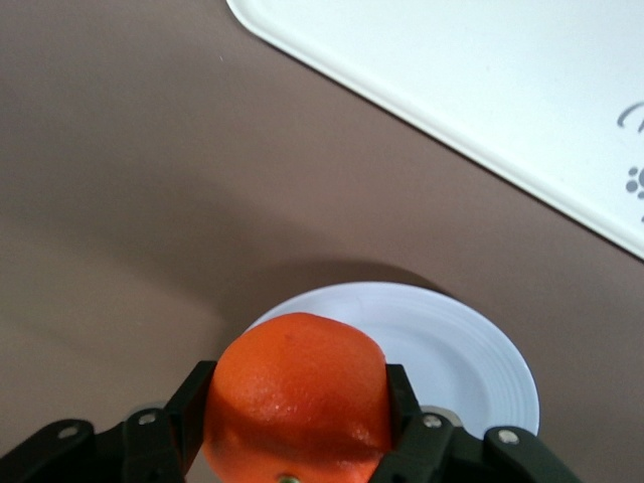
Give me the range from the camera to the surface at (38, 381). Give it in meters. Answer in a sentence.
Relative to the camera, the surface at (38, 381) sits at a depth of 0.322 metres.
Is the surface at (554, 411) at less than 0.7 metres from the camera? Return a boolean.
True
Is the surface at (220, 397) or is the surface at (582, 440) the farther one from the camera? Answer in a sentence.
Checking the surface at (220, 397) against the surface at (582, 440), the farther from the camera turns out to be the surface at (582, 440).
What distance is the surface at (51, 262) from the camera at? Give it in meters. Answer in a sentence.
The surface at (51, 262) is at a depth of 0.281 metres.
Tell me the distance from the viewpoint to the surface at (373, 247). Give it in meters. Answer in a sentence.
Looking through the camera, the surface at (373, 247) is about 0.254 metres away.
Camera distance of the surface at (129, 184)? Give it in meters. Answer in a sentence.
The z-distance from the camera to the surface at (129, 184) is 0.256 metres.
